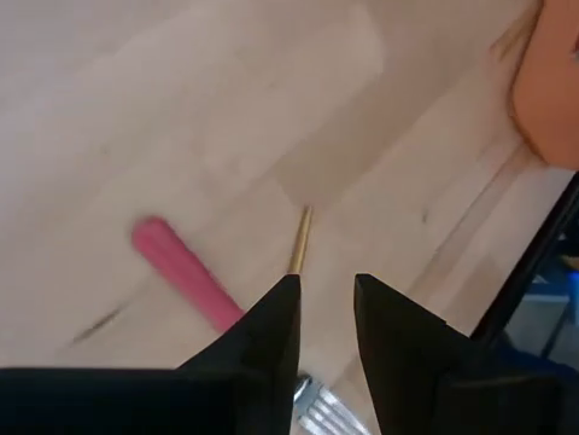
> Need depth of the pink handle at 186,272 from the camera.
A. 139 millimeters
B. 206 millimeters
B.
> Can you tell how far point 397,139 is from the camera?
A. 36 millimeters
B. 73 millimeters
C. 289 millimeters
D. 145 millimeters
C.
> Work out how far point 327,192 is from the camera's viewpoint.
A. 488 millimeters
B. 257 millimeters
B.
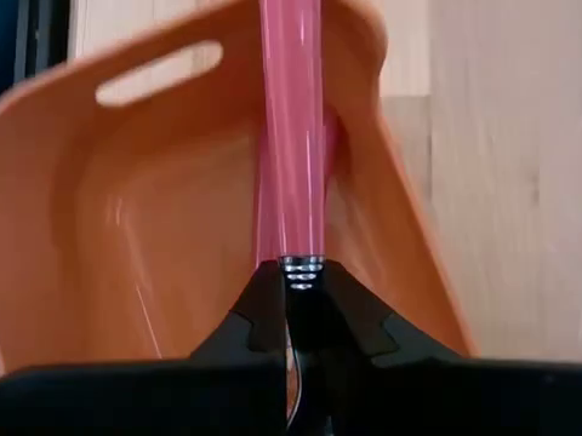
> Need depth of the slim pink-handled utensil at 287,133 from the camera.
A. 204 millimeters
B. 95 millimeters
C. 437 millimeters
B.
> Can you tell how far the orange plastic bin at 110,230 is from the camera?
A. 189 millimeters
B. 321 millimeters
A.
> Work out how far point 163,46 is from the camera's viewpoint.
A. 121 millimeters
B. 1007 millimeters
C. 245 millimeters
D. 497 millimeters
A.
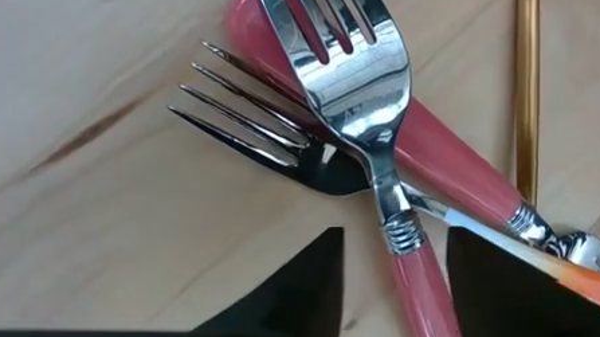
> Need depth of the orange-handled utensil at 592,283 from the camera.
A. 306 millimeters
B. 139 millimeters
B.
> Can you tell how far point 458,282 is from the camera?
A. 92 millimeters
B. 53 millimeters
A.
> Work out how far the thin gold utensil at 526,43 is from the camera's viewpoint.
A. 131 millimeters
B. 67 millimeters
C. 257 millimeters
A.
